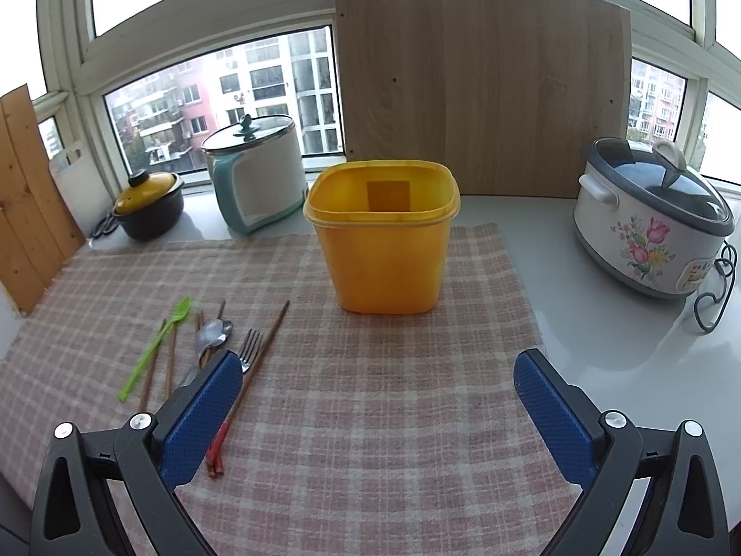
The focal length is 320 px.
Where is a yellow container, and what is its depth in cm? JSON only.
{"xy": [383, 217], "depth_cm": 26.6}
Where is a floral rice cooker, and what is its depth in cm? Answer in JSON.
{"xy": [648, 217], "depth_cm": 28.0}
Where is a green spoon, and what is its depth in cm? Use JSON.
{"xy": [181, 310], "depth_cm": 37.3}
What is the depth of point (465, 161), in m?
0.530
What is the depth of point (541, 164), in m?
0.518
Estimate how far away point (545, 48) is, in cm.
40.8
